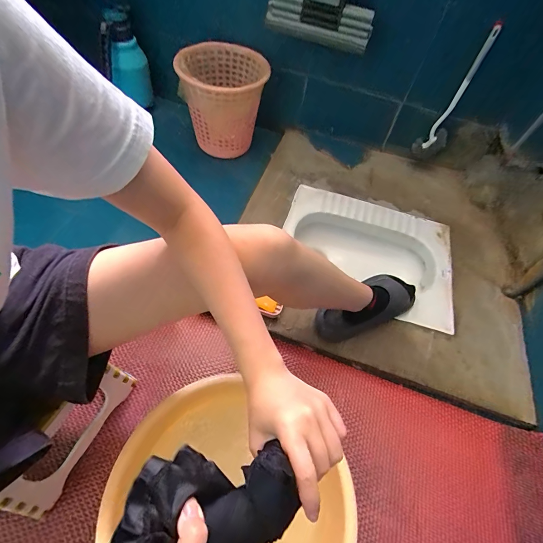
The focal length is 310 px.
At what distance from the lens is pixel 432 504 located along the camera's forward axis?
59.4 cm

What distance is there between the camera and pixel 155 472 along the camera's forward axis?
0.255 m

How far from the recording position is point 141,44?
3.483 ft

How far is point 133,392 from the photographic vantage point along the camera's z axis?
0.644m

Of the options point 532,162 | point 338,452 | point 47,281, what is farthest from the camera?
point 532,162

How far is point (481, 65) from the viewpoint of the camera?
87.3 centimetres

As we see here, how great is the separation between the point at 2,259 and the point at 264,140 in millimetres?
1043

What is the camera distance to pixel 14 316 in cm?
36.3

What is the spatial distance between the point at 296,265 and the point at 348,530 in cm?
39.4

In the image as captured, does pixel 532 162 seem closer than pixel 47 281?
No

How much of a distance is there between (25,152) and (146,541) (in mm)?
281

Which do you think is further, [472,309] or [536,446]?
[472,309]

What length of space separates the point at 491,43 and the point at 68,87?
103.2 cm

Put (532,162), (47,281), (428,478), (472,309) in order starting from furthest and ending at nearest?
(532,162) > (472,309) > (428,478) > (47,281)

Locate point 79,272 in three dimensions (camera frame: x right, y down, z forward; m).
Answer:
(-0.242, 0.001, 0.390)

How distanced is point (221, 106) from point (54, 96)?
782 mm

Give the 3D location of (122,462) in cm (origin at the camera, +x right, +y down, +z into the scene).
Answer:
(-22.8, 29.3, 47.6)

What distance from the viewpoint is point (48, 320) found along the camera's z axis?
0.375 metres

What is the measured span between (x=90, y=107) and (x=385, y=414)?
29.17 inches

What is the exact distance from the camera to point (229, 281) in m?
0.331

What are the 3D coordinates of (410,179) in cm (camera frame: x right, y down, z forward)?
(46.5, -30.6, 103.5)

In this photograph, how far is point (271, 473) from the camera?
24.4 centimetres

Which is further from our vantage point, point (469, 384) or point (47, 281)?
point (469, 384)
